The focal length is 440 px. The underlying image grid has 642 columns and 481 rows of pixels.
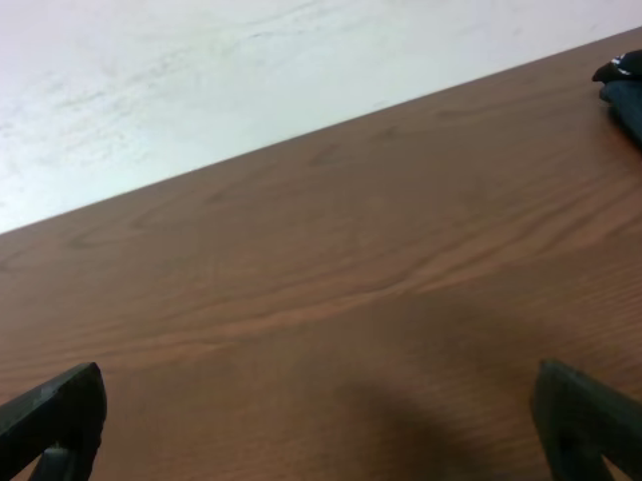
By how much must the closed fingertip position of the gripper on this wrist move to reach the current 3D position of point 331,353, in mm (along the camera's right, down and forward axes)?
(8, 44, 206)

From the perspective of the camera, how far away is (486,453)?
0.223 meters

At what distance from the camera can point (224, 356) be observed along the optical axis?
0.329 metres

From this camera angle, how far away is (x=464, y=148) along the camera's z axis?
0.456 metres

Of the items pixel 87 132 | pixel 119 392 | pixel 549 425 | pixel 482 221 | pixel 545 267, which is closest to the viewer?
pixel 549 425

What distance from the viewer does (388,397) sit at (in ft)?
0.865

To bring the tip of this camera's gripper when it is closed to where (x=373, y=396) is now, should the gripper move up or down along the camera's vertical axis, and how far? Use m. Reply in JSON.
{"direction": "down", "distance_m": 0.061}

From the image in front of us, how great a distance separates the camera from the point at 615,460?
71 millimetres

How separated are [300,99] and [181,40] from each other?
0.164m

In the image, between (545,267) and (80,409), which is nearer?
(80,409)

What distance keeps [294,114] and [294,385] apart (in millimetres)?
406

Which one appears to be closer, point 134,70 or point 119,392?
point 119,392

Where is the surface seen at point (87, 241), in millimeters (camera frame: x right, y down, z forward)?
(-298, 1, 548)

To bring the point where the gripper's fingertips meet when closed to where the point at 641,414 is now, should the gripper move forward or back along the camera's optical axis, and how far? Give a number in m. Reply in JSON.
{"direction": "back", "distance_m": 0.026}

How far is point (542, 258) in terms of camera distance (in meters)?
0.312

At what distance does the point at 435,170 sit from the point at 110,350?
0.348 metres

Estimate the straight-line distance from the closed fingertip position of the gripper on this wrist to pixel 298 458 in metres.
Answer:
0.180

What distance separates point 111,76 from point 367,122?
333 mm

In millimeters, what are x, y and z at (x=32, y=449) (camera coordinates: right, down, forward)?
(-48, 35, 72)

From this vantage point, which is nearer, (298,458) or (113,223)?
(298,458)

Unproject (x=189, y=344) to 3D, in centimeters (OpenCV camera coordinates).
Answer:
(-10.6, 8.4, 34.9)

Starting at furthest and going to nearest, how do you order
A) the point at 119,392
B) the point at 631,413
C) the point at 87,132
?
the point at 87,132 → the point at 119,392 → the point at 631,413

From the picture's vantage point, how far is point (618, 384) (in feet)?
0.758

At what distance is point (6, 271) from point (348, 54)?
0.521m

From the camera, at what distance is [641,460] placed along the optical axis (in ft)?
0.218

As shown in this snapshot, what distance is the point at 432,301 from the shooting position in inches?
12.26

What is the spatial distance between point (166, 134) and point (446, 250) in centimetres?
42.7
